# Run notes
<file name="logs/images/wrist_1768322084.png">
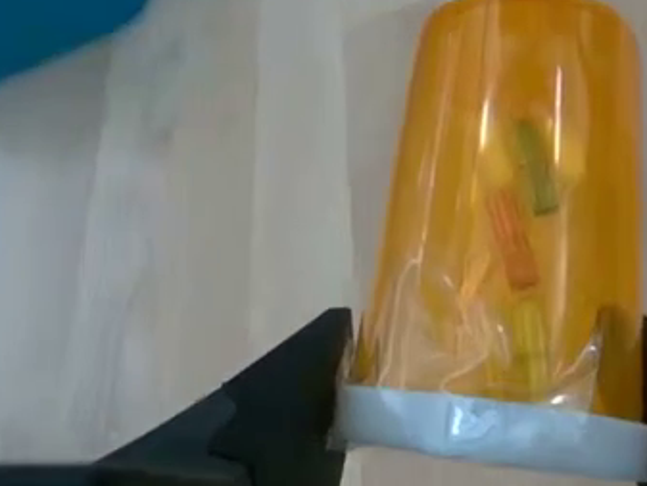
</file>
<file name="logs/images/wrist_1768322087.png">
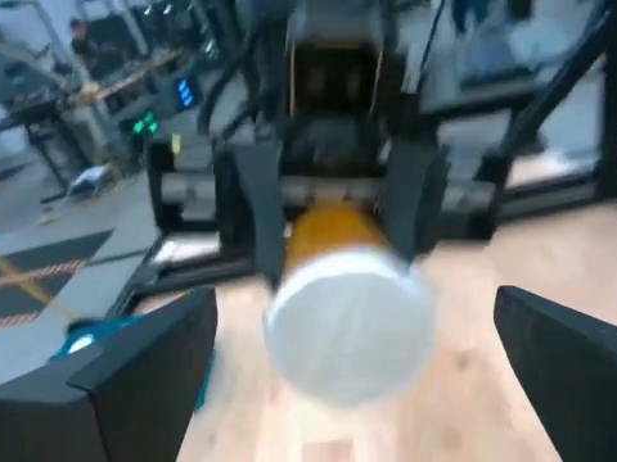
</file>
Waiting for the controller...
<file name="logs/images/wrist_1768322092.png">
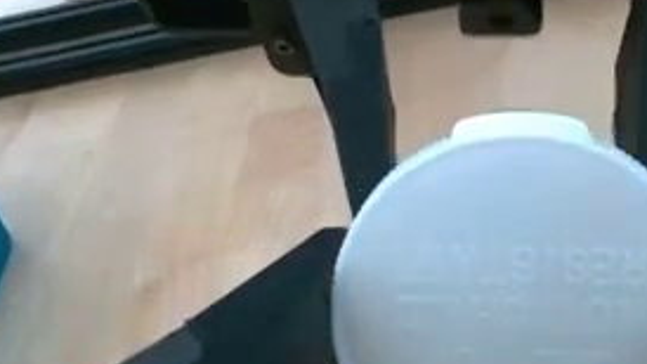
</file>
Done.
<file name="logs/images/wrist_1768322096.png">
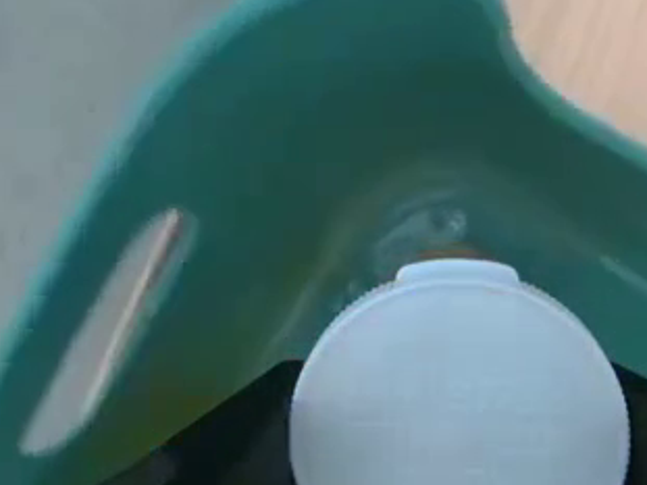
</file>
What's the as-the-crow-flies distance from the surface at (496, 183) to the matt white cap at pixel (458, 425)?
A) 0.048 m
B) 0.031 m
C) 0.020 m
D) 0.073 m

D

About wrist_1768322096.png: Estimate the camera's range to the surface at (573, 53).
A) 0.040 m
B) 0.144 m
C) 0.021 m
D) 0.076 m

B

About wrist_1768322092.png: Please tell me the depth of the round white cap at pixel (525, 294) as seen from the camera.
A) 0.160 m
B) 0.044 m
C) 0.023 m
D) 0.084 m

D

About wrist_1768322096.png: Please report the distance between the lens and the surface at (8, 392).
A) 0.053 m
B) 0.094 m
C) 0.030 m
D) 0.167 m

B

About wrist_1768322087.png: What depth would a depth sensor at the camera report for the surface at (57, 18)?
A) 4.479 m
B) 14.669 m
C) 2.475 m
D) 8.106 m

A

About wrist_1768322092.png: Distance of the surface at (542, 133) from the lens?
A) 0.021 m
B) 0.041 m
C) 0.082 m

C

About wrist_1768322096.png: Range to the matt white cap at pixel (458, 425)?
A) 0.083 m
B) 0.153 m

A

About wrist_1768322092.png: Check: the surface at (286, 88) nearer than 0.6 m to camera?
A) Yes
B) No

A

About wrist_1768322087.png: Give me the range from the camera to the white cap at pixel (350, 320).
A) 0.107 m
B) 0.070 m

A

